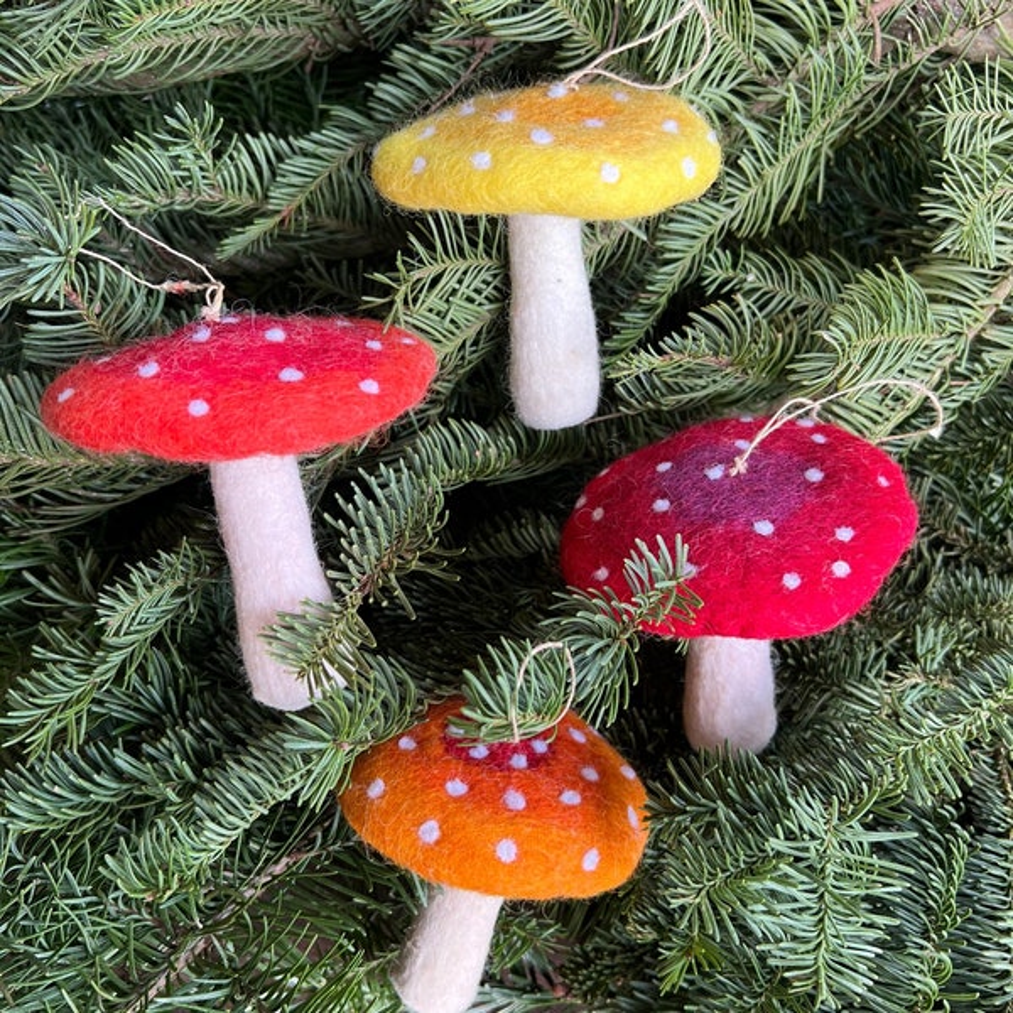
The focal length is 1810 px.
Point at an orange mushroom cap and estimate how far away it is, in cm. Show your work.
Pixel: (502, 807)
Edges: (346, 790), (644, 828)
Apparent size = √((644 - 346)² + (828 - 790)²) = 300 px
Actual size ≈ 7.0 cm
Depth = focal length · actual size / apparent size = 1810 · 7.0 / 300 = 42.2 cm
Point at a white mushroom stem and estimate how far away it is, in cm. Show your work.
Pixel: (269, 563)
Edges: (259, 458), (282, 708)
Apparent size = √((282 - 259)² + (708 - 458)²) = 251 px
Actual size ≈ 6.1 cm
Depth = focal length · actual size / apparent size = 1810 · 6.1 / 251 = 44.0 cm
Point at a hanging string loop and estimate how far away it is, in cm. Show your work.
Pixel: (817, 404)
Edges: (735, 460), (937, 399)
Apparent size = √((937 - 735)² + (460 - 399)²) = 211 px
Actual size ≈ 5.7 cm
Depth = focal length · actual size / apparent size = 1810 · 5.7 / 211 = 48.9 cm
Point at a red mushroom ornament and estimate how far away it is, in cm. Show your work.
Pixel: (250, 439)
Edges: (216, 321), (308, 703)
Apparent size = √((308 - 216)² + (703 - 321)²) = 393 px
Actual size ≈ 9.0 cm
Depth = focal length · actual size / apparent size = 1810 · 9.0 / 393 = 41.5 cm
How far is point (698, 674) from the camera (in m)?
0.472
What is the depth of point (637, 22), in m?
0.470
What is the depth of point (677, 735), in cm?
49.4
